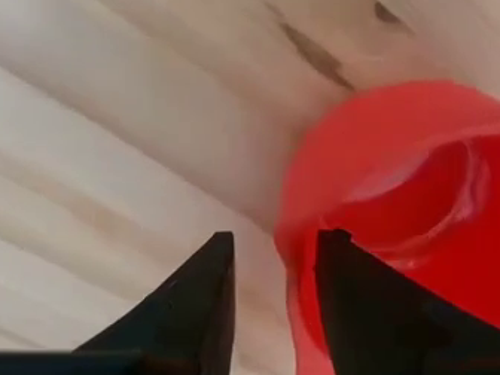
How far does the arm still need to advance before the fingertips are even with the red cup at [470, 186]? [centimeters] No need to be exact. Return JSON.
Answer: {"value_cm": 4}
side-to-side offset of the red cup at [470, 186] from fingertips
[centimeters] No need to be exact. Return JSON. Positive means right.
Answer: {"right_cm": 6}
